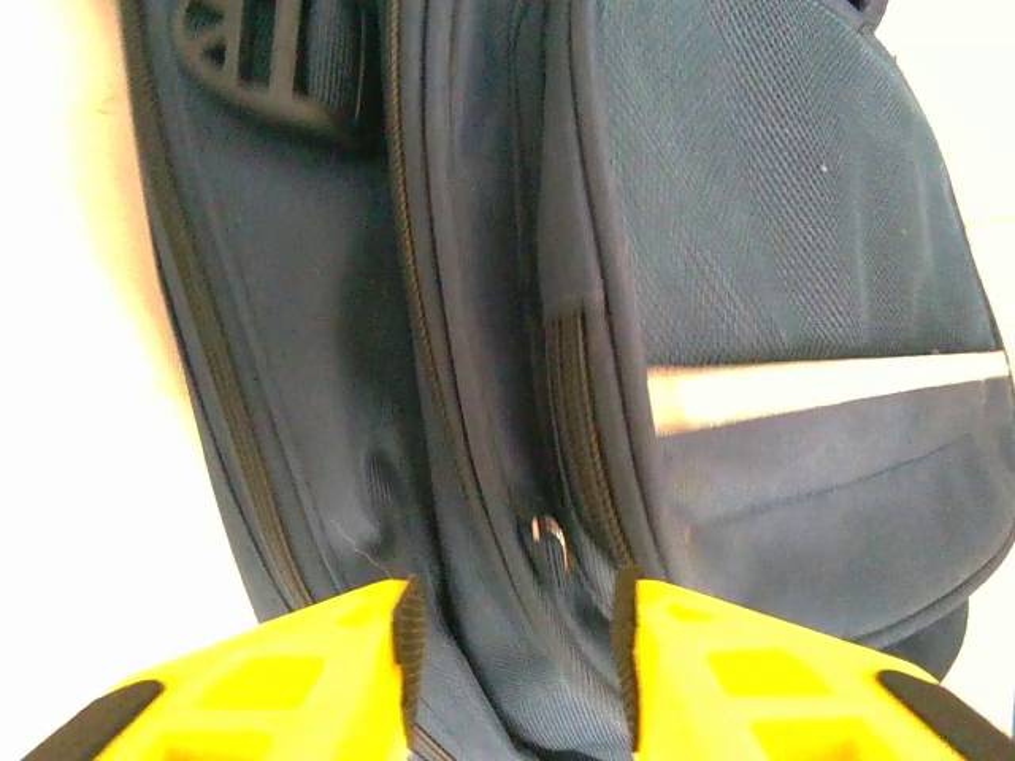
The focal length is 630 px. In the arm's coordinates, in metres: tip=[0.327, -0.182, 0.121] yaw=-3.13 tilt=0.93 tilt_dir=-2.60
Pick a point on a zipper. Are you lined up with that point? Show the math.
Zipper: at (153, 146)
Where the gripper would land if it went straight down: (329, 547)
Offset right in the image ≈ -0.024 m
Offset up in the image ≈ 0.080 m
Image right, in the arm's axes = (cos(yaw), sin(yaw)) = (cos(-3.13), sin(-3.13)) = (-1.000, -0.012)
Image up, in the arm's axes = (-sin(yaw), cos(yaw)) = (0.012, -1.000)
Move = offset right × image right + offset up × image up = -0.024 × (-1.000, -0.012) + 0.080 × (0.012, -1.000) = (0.025, -0.080) m
Target = tip + move = (0.327, -0.182) + (0.025, -0.080) = (0.352, -0.262) m
Distance to move = √(0.025² + (-0.080)²) = 0.084 m
Lined up (within 0.02 m)? 0.084 ≥ 0.02, so no
